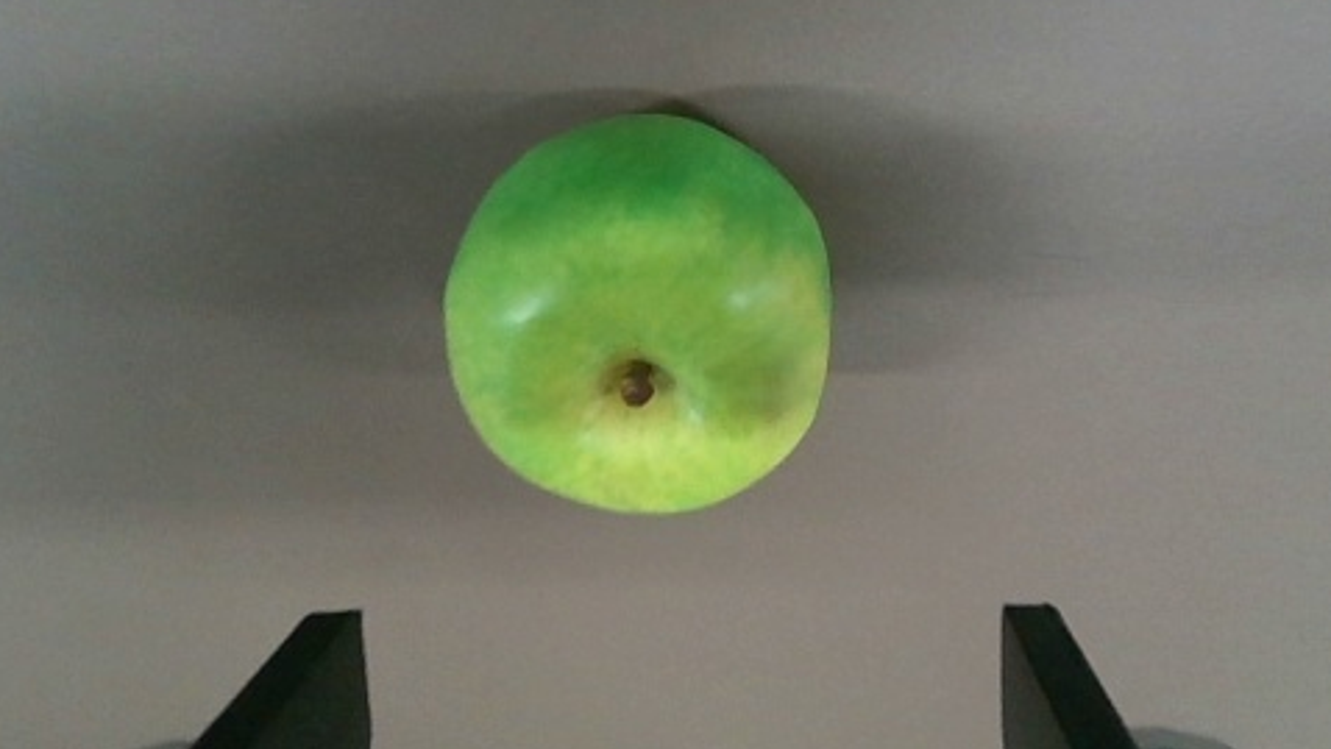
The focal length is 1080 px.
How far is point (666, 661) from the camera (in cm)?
34.7
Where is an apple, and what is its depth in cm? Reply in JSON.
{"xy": [641, 271], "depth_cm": 20.7}
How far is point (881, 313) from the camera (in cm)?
27.8
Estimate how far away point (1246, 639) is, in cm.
32.7
